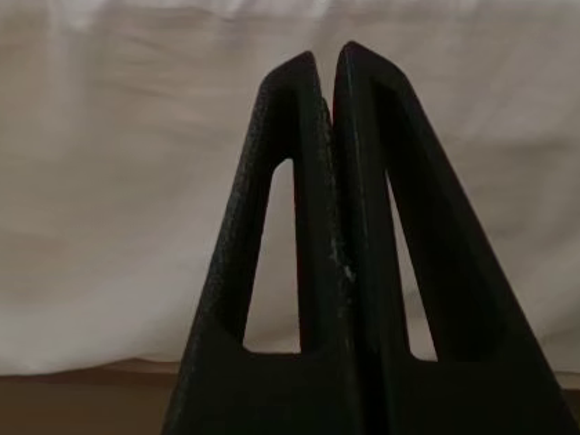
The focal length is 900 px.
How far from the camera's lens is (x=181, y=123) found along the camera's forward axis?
38.1 centimetres

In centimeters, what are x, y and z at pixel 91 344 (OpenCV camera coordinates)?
(-10.2, 6.4, 46.2)

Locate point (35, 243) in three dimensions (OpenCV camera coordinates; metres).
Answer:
(-0.125, 0.012, 0.435)

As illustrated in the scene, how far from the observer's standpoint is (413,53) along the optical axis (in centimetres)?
36.1

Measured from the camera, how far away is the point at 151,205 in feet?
1.346

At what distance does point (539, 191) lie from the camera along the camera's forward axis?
1.311 feet

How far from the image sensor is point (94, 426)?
28.95 inches

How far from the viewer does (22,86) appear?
37.2 cm

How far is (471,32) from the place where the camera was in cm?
35.6

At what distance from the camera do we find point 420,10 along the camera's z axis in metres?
0.352

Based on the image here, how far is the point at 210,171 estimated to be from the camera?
15.53 inches
